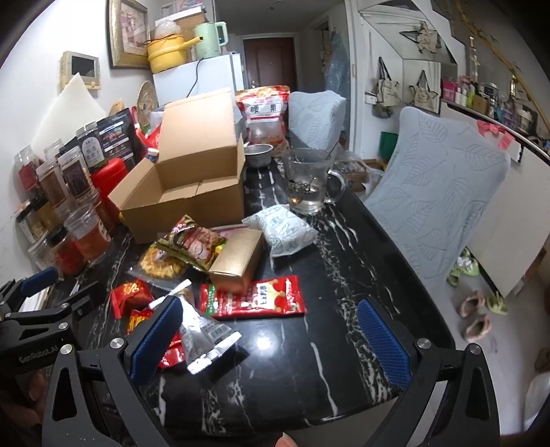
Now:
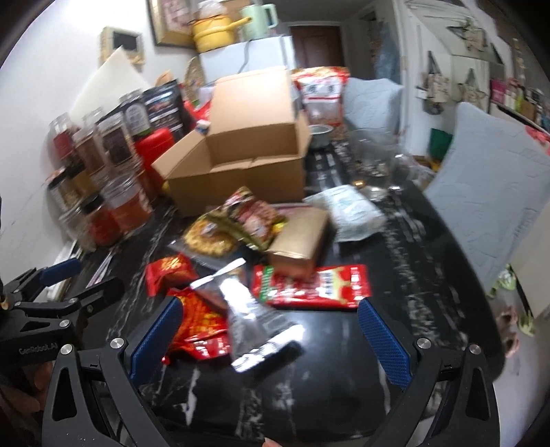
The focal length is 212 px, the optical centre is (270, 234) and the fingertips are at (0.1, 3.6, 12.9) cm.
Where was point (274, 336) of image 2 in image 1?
[218, 343]
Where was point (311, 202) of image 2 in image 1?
[248, 223]
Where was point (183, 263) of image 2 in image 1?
[141, 287]
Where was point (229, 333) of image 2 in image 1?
[182, 343]
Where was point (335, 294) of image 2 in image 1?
[271, 304]
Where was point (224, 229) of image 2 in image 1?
[172, 254]
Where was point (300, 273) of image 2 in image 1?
[238, 288]
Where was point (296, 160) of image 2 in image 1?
[234, 185]
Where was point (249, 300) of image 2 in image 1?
[195, 315]
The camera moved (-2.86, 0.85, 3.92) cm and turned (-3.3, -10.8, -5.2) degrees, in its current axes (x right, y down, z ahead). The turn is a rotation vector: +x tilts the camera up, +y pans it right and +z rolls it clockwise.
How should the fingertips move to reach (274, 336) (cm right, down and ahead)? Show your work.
Same point in image 1: (218, 343)
Lens distortion: too large to triangulate
Depth by eye: about 16.6 cm
Right of the camera: about 0.3 cm
Down from the camera: about 8.7 cm
From the fingertips = (right, down, depth) - fingertips = (0.3, 8.7, 16.6) - (0.1, 3.6, 12.9) = (0.2, 5.1, 3.7) cm
Between the fingers? no
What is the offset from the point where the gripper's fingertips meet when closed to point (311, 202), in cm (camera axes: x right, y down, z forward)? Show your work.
Same point in image 1: (248, 223)
Lens distortion: too large to triangulate
Depth by eye: about 31.1 cm
Right of the camera: about 6.2 cm
Down from the camera: about -4.8 cm
From the fingertips = (right, down, depth) - fingertips = (6.2, -4.8, 31.1) - (0.1, 3.6, 12.9) = (6.1, -8.4, 18.2) cm
Between the fingers? no
